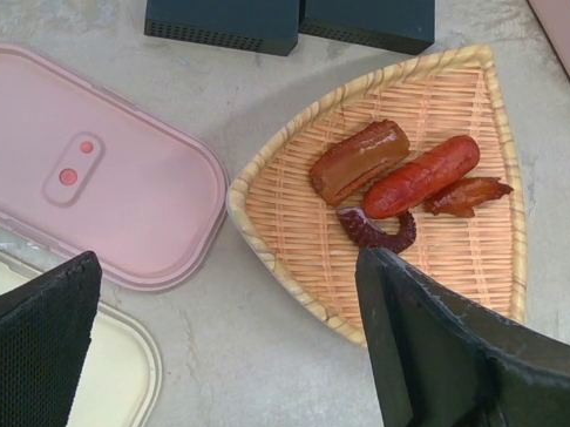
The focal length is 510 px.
1. Does the left side of the frame lie nearer to the red sausage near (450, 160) than the right side does?
No.
2. If you counted objects on each side of the photo's vertical midline, which side's count, left or right, would leave out the red sausage?
Left.
